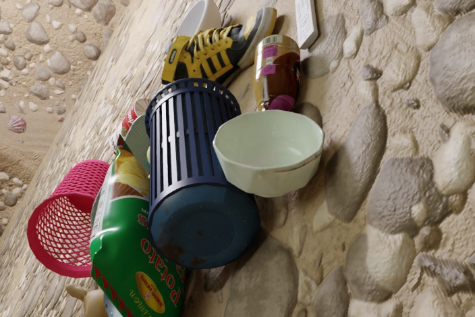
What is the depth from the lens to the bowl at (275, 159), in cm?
66.7
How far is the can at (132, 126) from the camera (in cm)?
130.1
